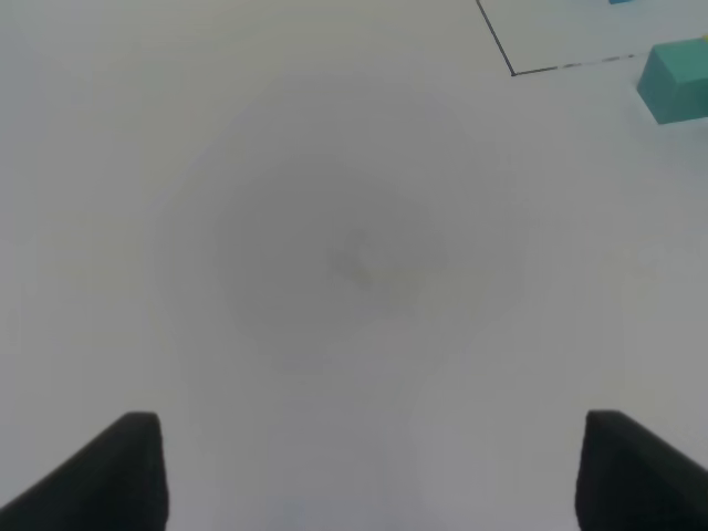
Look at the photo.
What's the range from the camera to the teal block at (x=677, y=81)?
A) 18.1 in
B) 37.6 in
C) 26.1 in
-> A
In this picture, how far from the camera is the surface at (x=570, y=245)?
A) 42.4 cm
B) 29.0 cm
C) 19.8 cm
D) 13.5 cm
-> A
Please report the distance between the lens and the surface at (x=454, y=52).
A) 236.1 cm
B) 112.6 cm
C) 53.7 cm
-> C
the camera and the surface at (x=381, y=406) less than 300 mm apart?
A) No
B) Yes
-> A
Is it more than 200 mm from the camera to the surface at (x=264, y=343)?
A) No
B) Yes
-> B
